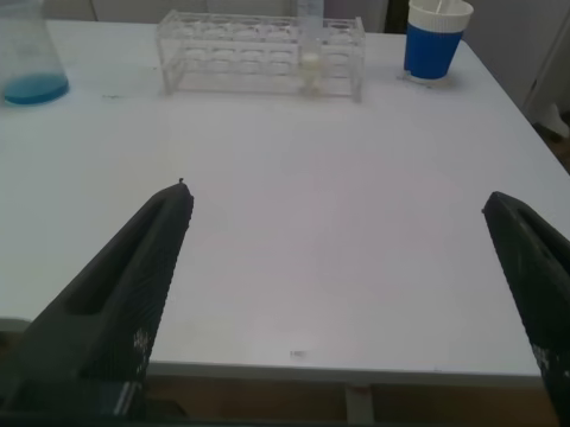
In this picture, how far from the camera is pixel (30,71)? 43.6 cm
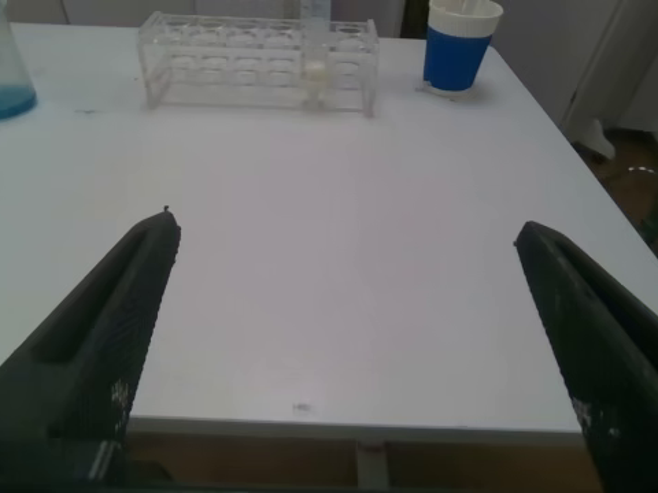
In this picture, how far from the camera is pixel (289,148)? 42.1 cm
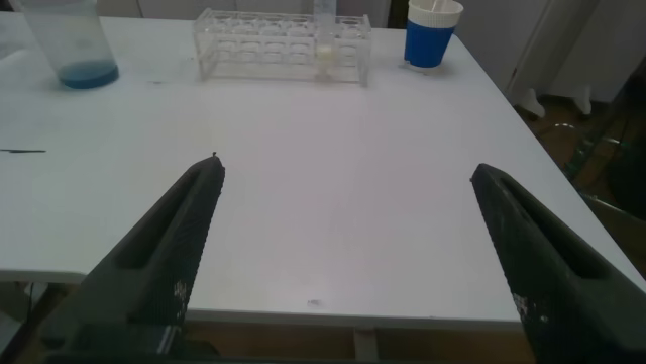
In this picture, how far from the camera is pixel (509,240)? 9.9 cm
